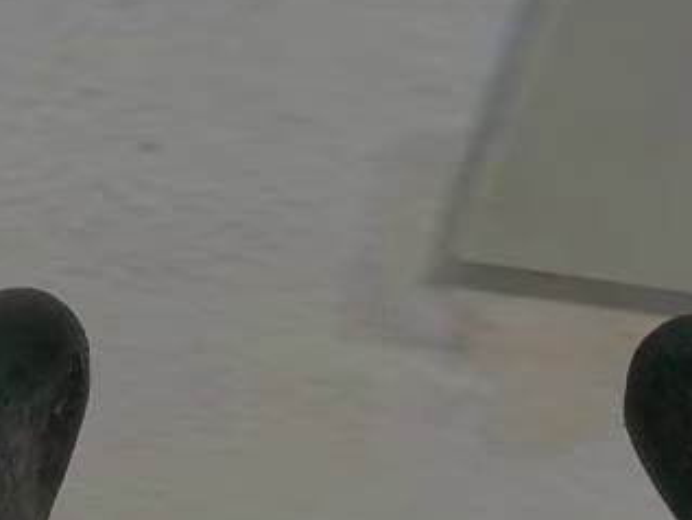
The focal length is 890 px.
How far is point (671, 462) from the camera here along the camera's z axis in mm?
97

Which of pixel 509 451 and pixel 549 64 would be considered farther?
pixel 509 451

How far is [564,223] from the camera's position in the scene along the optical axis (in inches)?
8.82

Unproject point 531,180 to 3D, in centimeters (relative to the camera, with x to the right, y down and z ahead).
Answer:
(4.5, -1.9, 21.7)

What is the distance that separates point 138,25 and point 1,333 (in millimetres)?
118

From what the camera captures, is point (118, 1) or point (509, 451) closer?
point (118, 1)

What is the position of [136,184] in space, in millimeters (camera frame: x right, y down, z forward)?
(-49, -18, 207)

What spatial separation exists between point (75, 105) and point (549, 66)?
106 millimetres

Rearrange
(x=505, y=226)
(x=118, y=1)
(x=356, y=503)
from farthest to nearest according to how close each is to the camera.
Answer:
(x=356, y=503)
(x=505, y=226)
(x=118, y=1)

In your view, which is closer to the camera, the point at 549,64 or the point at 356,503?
the point at 549,64

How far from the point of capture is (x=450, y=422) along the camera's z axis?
25.5cm

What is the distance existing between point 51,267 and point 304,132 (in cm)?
7.0

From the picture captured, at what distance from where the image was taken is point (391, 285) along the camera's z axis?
229 mm

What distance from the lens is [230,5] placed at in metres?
0.189

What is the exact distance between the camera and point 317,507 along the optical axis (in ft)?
0.871

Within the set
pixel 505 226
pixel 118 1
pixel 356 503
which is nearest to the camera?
pixel 118 1

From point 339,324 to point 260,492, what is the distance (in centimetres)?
6.2

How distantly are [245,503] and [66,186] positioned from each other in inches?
4.36

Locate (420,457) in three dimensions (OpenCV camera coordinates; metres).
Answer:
(0.022, 0.057, 0.260)

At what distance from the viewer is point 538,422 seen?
25.8 centimetres

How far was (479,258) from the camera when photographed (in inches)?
8.95

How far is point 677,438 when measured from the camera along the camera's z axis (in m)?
0.095

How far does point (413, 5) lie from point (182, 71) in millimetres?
52
